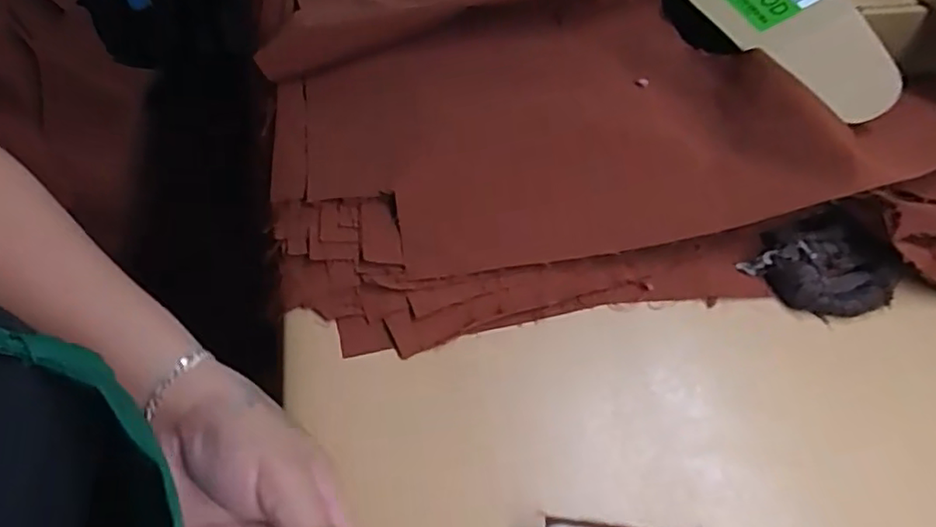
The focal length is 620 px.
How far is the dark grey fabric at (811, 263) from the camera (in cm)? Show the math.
Edges: (779, 226), (878, 309)
Physical size ≈ 7.8 cm
Size in pixels = √((878 - 779)² + (309 - 226)²) = 129 px
Depth = focal length · physical size / size in pixels = 620 · 7.8 / 129 = 37.5 cm
